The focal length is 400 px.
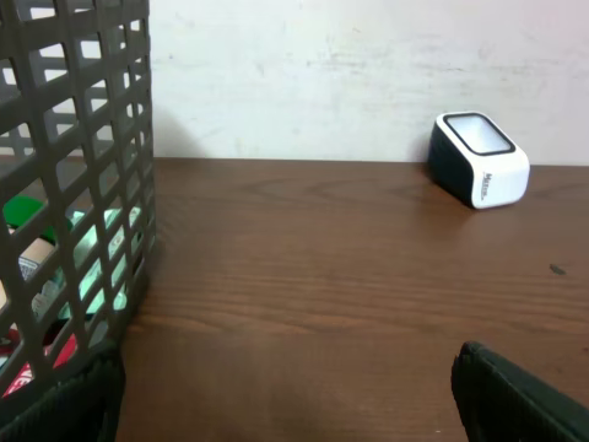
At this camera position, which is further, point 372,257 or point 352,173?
point 352,173

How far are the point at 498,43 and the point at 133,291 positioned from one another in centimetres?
54.5

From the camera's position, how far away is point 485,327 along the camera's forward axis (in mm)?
330

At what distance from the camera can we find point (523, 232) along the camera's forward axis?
1.496ft

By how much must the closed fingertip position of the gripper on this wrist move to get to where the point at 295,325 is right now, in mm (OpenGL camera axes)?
(3, -51, -229)

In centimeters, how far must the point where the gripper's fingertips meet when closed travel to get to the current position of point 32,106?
13.4

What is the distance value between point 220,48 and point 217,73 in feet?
0.106

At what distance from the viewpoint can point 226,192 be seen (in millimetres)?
514

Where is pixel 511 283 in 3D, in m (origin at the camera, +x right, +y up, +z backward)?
(0.205, -0.059, -0.379)

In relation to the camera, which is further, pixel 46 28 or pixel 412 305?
pixel 412 305

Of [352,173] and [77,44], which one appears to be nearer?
[77,44]

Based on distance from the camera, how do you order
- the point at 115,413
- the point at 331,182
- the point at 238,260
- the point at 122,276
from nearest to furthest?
the point at 115,413
the point at 122,276
the point at 238,260
the point at 331,182

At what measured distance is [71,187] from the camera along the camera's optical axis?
184 mm

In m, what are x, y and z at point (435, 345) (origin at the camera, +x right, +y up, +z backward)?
(0.110, -0.097, -0.312)

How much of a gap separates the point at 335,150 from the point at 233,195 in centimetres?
18.8

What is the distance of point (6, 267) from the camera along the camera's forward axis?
0.142 metres

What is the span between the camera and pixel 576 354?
309 millimetres

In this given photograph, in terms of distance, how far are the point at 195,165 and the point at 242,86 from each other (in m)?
0.131

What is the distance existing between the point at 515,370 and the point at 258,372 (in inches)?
9.14

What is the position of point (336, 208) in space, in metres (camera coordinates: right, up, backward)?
(0.051, 0.016, -0.488)

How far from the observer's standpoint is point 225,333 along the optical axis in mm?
314

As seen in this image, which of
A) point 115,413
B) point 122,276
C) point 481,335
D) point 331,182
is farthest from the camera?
point 331,182

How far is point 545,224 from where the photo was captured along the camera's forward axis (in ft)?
1.555

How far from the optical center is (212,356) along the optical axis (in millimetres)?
295

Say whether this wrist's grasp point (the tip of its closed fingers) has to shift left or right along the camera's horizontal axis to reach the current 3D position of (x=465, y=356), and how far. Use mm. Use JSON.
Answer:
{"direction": "right", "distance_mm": 42}

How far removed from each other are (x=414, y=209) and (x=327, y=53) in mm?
239

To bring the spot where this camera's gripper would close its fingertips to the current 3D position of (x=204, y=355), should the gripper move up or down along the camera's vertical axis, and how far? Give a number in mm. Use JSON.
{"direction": "down", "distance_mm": 66}
